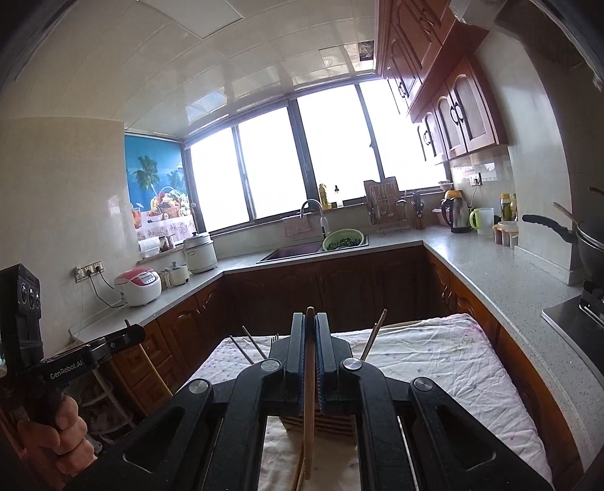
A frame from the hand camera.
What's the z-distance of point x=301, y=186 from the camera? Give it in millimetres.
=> I'd estimate 2160 millimetres.
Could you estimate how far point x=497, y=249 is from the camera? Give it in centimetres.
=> Close to 80.9 centimetres.
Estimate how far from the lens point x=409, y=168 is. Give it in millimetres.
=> Around 1856 millimetres.
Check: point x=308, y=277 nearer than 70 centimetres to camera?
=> No.
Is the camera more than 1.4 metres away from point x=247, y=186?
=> Yes.
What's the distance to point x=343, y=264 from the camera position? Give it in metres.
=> Approximately 1.463 metres.
